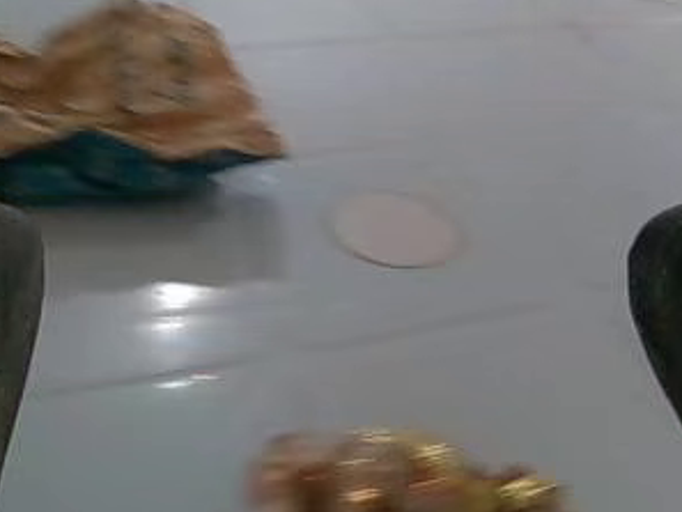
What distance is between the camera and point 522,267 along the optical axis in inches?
12.80

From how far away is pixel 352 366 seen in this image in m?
0.27

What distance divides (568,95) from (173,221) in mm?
235

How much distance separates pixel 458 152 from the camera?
0.39 metres

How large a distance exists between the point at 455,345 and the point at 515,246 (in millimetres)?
66

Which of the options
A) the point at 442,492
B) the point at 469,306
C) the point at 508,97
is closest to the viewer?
the point at 442,492

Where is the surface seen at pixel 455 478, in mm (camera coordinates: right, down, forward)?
(21, 42, 183)

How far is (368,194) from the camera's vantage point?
0.35 m

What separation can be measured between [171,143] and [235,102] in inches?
1.34

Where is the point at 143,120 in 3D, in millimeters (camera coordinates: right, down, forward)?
(-69, -47, 317)

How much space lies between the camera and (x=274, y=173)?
13.92 inches

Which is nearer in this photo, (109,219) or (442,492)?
(442,492)

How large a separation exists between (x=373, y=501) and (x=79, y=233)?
164 mm

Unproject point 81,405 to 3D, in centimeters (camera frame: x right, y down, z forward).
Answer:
(-6.7, 3.8, 23.7)

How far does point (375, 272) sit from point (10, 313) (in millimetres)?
225

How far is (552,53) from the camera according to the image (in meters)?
0.51

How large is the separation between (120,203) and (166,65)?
0.06 metres

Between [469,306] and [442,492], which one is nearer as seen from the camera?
[442,492]

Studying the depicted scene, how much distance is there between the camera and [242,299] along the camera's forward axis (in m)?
0.28

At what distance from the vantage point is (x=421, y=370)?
0.27 meters

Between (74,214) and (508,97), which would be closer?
(74,214)

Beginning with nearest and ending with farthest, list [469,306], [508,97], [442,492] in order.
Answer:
[442,492]
[469,306]
[508,97]

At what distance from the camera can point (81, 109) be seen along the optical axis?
318 millimetres
